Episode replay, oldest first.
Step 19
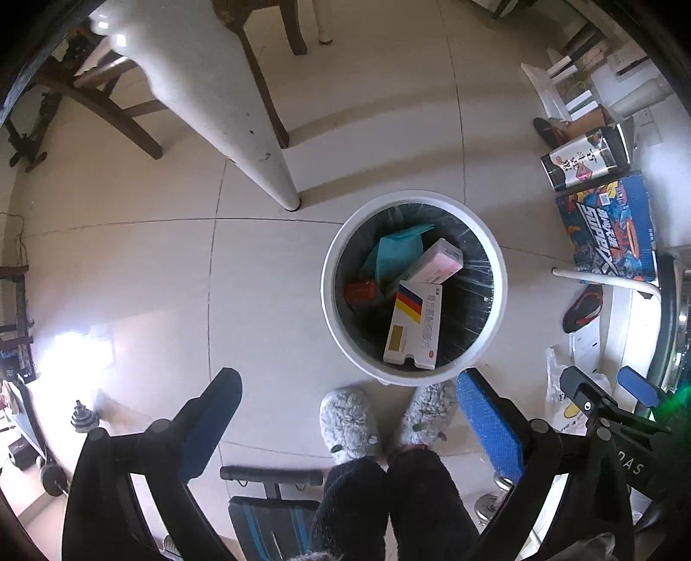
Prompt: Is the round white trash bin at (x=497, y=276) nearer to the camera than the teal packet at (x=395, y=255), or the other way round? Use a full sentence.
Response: Comparing how far the teal packet at (x=395, y=255) and the round white trash bin at (x=497, y=276) are from the camera, the nearer is the round white trash bin.

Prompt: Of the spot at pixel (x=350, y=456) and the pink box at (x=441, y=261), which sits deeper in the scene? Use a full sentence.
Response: As for the spot at pixel (x=350, y=456) and the pink box at (x=441, y=261), the farther away is the spot at pixel (x=350, y=456).

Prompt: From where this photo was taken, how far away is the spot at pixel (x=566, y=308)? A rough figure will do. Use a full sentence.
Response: Looking through the camera, the spot at pixel (x=566, y=308) is about 594 mm away.

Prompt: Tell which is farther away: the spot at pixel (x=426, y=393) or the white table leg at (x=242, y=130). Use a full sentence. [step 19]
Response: Given the spot at pixel (x=426, y=393) and the white table leg at (x=242, y=130), the farther one from the lens is the spot at pixel (x=426, y=393).

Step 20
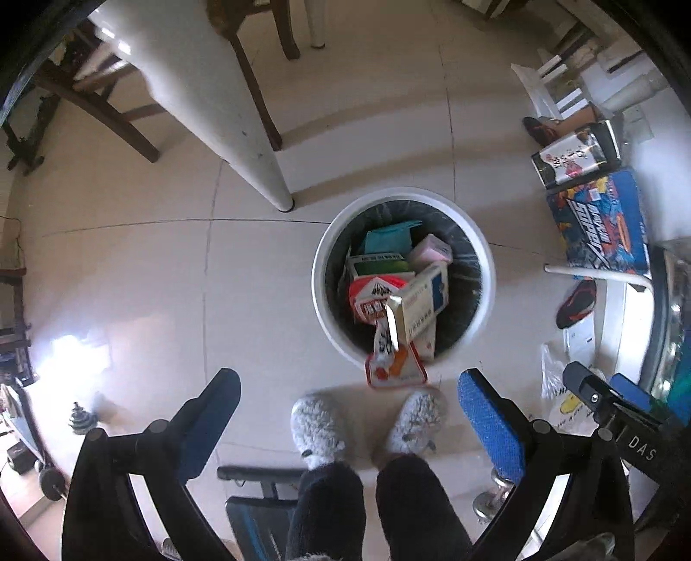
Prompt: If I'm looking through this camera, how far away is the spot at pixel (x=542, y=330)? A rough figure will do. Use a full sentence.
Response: The spot at pixel (x=542, y=330) lies at roughly 612 mm from the camera.

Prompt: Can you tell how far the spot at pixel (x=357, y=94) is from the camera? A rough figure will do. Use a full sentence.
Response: The distance between the lens and the spot at pixel (x=357, y=94) is 557 mm.

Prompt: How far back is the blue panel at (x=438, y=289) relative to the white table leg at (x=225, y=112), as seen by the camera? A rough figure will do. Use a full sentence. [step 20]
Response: Subtracting the depth of the white table leg at (x=225, y=112) from that of the blue panel at (x=438, y=289) gives 189 mm.

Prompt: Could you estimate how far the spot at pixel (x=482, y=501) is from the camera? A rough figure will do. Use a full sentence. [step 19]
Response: The camera sees the spot at pixel (x=482, y=501) at a depth of 608 mm.

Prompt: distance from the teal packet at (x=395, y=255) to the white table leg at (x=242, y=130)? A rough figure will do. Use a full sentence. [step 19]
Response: Measured in 3D, the distance from the teal packet at (x=395, y=255) to the white table leg at (x=242, y=130) is 273 mm.

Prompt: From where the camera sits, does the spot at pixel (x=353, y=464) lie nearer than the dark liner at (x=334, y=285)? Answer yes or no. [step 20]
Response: no

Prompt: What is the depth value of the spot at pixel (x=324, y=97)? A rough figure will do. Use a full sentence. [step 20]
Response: The z-distance from the camera to the spot at pixel (x=324, y=97) is 554 mm.

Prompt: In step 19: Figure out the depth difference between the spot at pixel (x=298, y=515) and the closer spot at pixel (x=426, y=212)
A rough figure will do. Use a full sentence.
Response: The spot at pixel (x=298, y=515) sits deeper in the scene than the spot at pixel (x=426, y=212), by 171 mm.

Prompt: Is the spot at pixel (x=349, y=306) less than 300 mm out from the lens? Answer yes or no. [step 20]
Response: no

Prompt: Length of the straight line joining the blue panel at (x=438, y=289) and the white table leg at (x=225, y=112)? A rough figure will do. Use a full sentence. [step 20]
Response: A straight line from the blue panel at (x=438, y=289) to the white table leg at (x=225, y=112) would be 340 mm long.

